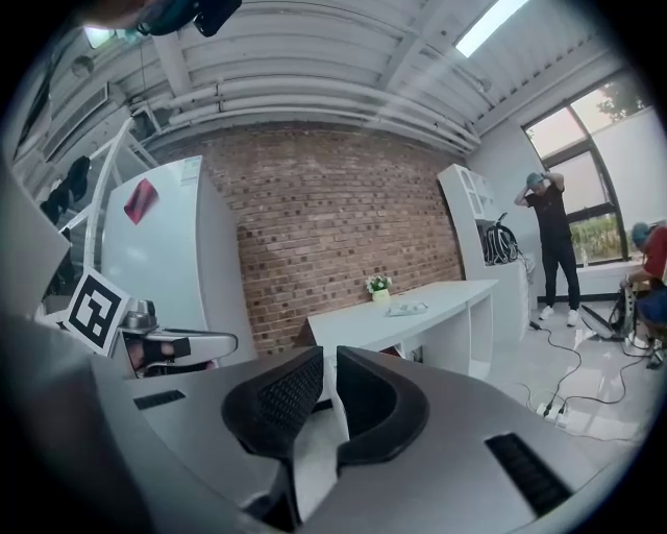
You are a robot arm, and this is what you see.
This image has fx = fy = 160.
I need to know: is the spot at <279, 311> nearer the camera than the spot at <409, 374> is? Answer yes or no.
No

Which of the spot at <287, 129> or the spot at <411, 195> is the shorter distance from the camera? Reply in plain English.
For the spot at <287, 129> versus the spot at <411, 195>, closer to the camera is the spot at <287, 129>.

How much is the distance from the spot at <411, 195> to the spot at <372, 243>? Reply in plain English.
Going straight from the spot at <411, 195> to the spot at <372, 243> covers 73.8 cm.

Depth of the spot at <372, 243> from the viewer? Reply in plain English.
From the viewpoint of this photo, the spot at <372, 243> is 123.4 cm away.

